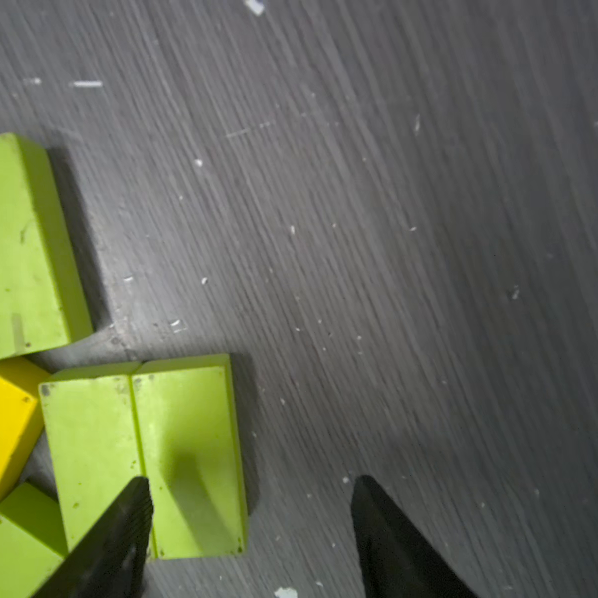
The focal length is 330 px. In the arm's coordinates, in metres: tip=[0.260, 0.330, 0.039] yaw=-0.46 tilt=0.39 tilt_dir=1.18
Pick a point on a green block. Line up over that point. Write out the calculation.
Green block: at (189, 456)
Going straight down, the gripper lands at: (262, 451)
Error right in the image ≈ -0.022 m
Error up in the image ≈ 0.005 m
Image right, in the arm's axes = (cos(yaw), sin(yaw)) = (cos(-0.46), sin(-0.46)) = (0.896, -0.444)
Image up, in the arm's axes = (-sin(yaw), cos(yaw)) = (0.444, 0.896)
Move = error right · image right + error up · image up = -0.022 · (0.896, -0.444) + 0.005 · (0.444, 0.896) = (-0.017, 0.014) m
Target = tip + move = (0.260, 0.330) + (-0.017, 0.014) = (0.243, 0.344) m
Length of the move = √((-0.017)² + 0.014²) = 0.022 m
Lined up before moving (within 0.02 m)? 0.022 ≥ 0.02, so no
